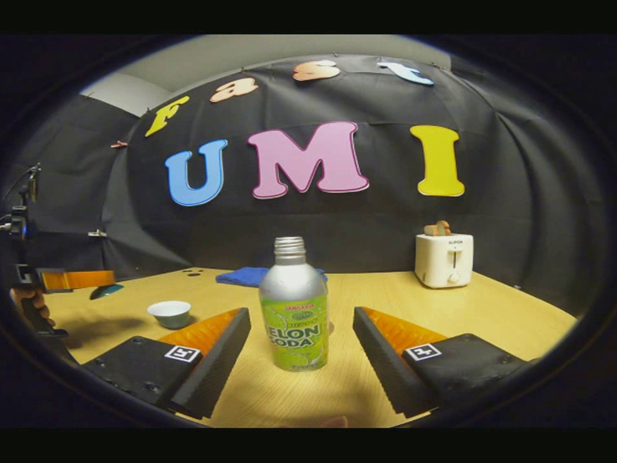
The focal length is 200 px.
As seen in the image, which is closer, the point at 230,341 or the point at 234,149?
the point at 230,341

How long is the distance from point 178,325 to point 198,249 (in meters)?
0.57

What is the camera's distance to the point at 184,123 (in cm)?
58.9

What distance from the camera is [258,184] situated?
64.5 cm

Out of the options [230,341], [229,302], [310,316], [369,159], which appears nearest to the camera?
[230,341]

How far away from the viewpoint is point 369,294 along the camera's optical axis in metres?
0.44

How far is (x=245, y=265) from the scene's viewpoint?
722 mm

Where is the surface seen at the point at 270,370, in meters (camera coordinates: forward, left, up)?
(0.176, 0.046, -0.193)

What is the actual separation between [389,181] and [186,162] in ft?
2.65

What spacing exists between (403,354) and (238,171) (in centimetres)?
73.0

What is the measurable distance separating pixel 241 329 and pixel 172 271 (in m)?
0.90

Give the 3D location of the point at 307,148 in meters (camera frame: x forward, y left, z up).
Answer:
(0.591, 0.000, 0.316)

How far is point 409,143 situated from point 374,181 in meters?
0.22

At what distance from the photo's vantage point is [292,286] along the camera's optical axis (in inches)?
6.74

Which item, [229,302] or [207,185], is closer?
[229,302]

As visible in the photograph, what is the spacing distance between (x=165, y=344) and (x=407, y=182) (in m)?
0.68

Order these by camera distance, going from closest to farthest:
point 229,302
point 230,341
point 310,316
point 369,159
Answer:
point 230,341 < point 310,316 < point 229,302 < point 369,159

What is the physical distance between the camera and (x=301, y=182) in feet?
2.03

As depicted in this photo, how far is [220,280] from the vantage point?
592 millimetres

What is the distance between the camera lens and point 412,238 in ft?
1.92

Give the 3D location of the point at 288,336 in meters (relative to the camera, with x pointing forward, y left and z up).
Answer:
(0.167, 0.019, -0.118)

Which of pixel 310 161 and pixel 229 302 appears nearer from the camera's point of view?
pixel 229 302

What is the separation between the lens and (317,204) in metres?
0.63
